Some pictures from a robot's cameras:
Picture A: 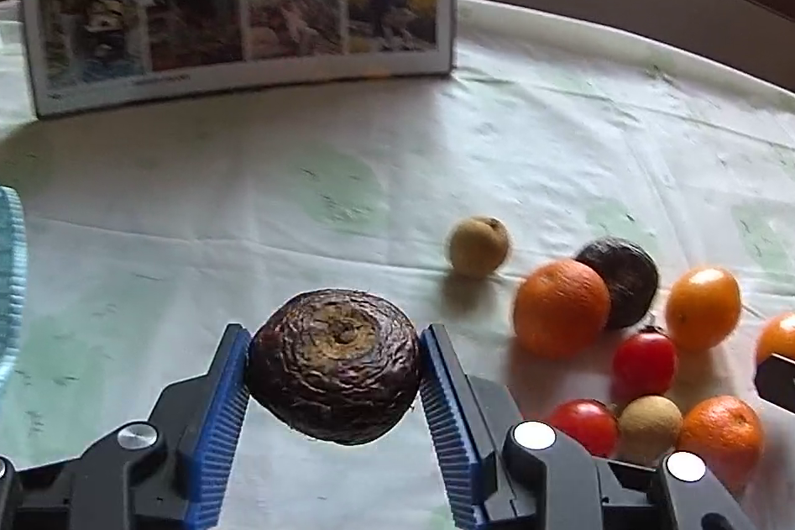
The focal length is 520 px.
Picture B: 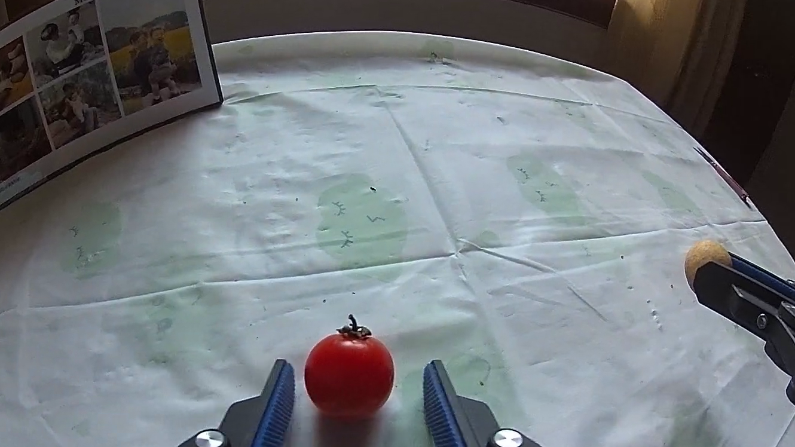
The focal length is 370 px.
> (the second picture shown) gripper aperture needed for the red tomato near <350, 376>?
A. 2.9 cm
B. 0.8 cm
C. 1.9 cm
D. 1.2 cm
A
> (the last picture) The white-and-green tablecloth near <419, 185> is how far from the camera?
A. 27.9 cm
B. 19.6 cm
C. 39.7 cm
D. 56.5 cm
B
